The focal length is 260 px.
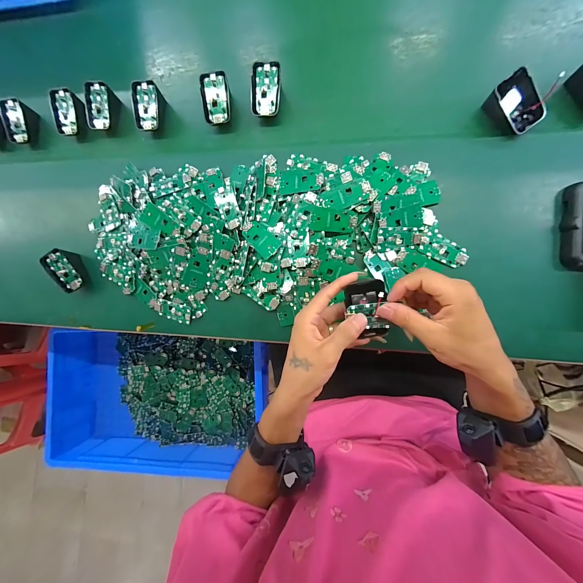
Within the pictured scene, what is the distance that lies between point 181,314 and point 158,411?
0.516m

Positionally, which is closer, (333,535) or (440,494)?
(333,535)

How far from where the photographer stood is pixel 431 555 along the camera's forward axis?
215 mm

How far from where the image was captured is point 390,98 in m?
0.557

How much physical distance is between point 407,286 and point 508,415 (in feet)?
0.570

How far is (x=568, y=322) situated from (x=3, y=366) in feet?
6.541

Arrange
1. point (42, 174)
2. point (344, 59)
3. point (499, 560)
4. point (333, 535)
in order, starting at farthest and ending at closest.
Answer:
point (344, 59)
point (42, 174)
point (333, 535)
point (499, 560)

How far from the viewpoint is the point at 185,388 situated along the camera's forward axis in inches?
30.30

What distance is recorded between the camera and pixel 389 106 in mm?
564

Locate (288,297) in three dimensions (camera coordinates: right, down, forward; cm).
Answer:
(-0.4, 0.9, 37.4)

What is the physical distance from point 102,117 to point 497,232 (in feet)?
2.155

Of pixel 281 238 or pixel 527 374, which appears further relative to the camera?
pixel 527 374

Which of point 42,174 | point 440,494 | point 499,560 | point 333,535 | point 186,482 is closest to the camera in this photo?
point 499,560

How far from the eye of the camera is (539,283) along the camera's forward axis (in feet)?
1.135

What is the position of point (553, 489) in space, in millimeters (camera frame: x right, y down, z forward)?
(278, 211, 275)

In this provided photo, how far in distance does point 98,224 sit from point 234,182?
252 mm

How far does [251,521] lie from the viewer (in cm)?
30.5

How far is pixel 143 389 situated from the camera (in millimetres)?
786

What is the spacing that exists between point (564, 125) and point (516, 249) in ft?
0.559

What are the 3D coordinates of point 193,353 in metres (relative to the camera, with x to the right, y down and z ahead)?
(-0.298, 0.188, 0.790)

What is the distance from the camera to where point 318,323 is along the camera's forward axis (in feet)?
0.970

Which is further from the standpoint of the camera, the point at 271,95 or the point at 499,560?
the point at 271,95

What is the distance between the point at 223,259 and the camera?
0.391m
